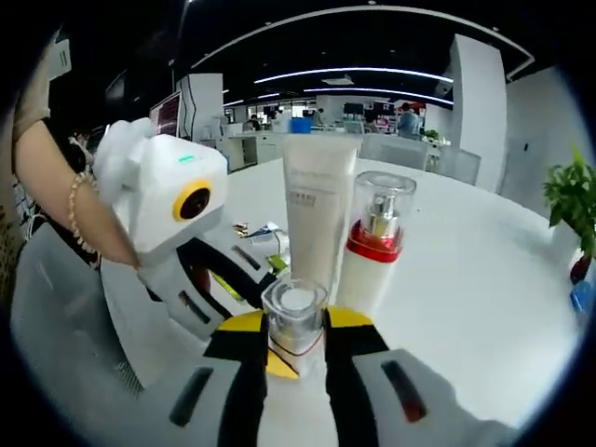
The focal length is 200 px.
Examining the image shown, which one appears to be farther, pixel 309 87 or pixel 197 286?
pixel 309 87

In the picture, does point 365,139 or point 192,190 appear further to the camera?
point 365,139

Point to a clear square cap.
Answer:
(294,313)

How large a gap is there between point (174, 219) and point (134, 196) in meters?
0.026

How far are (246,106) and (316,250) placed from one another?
6.106m

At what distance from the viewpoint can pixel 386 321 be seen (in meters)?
0.188

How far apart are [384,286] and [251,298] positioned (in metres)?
0.101

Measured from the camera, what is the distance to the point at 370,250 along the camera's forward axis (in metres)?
0.116

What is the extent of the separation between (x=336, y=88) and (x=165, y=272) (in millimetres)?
6040

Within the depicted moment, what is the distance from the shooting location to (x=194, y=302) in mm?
108

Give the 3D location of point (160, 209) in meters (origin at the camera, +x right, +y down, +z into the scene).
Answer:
(-0.066, -0.006, 0.079)

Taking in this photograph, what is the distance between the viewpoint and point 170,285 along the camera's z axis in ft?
0.334

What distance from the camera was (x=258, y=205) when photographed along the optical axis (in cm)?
48.2

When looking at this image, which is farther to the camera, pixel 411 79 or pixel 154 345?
pixel 411 79

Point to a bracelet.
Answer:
(74, 201)

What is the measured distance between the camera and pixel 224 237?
0.471ft

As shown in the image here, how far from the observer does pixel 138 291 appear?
0.223 metres

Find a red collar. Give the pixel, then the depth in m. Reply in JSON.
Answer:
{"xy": [372, 244], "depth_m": 0.117}

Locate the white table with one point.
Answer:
(466, 298)

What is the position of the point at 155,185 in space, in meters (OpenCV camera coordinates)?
(-0.065, -0.017, 0.072)

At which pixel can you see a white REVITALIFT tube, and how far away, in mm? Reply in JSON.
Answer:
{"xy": [315, 219], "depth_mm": 145}

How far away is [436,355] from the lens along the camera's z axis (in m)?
0.133
